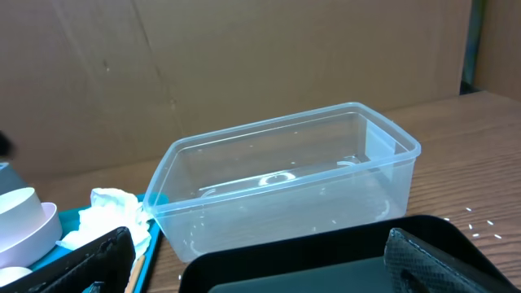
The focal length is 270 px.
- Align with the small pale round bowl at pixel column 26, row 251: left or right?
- Left
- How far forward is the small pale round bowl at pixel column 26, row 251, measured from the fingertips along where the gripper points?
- 19.2 centimetres
